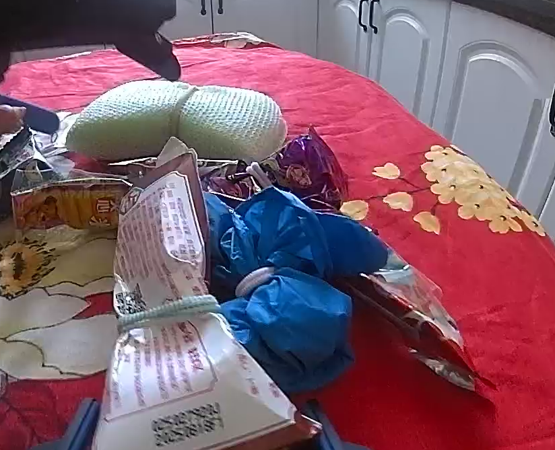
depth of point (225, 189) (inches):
7.5
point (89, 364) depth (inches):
4.8
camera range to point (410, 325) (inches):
5.1
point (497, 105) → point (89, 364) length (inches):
32.5
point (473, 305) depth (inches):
6.3
